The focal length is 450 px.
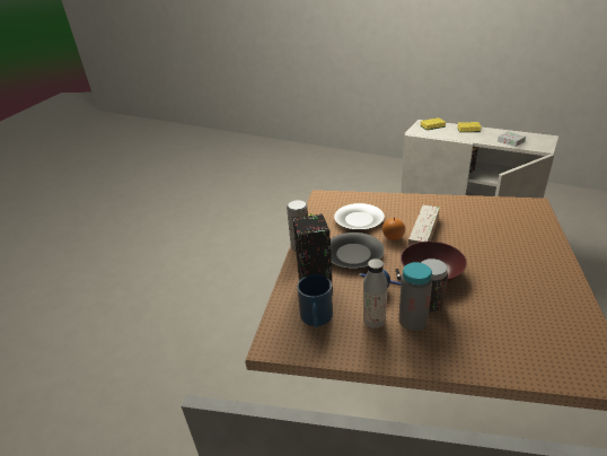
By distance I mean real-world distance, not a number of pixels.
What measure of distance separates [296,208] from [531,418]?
1.286 metres

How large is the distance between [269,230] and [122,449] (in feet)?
5.032

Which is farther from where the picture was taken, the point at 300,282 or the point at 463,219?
the point at 463,219

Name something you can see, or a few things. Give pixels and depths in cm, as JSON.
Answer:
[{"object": "mug", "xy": [315, 303], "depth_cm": 92.2}, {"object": "box", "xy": [313, 246], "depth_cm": 96.4}, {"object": "plate", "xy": [359, 216], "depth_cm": 132.8}]

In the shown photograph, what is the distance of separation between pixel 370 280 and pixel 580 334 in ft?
1.442

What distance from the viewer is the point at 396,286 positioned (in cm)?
105.9

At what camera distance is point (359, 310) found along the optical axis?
3.273 ft

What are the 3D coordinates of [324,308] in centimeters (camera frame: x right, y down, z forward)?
(4.4, 17.1, 94.7)

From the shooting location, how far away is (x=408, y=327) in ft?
3.043

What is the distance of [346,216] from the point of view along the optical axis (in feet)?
4.373

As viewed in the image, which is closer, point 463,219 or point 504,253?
point 504,253

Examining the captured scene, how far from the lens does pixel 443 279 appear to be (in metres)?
0.933

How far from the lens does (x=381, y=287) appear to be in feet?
2.931

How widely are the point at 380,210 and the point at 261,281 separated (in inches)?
50.60

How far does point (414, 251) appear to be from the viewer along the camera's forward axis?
3.695 ft

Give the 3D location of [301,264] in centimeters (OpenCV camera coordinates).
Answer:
(-0.3, 8.1, 98.4)

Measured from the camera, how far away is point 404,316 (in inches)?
36.24

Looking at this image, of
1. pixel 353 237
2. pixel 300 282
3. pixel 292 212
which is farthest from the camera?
pixel 353 237
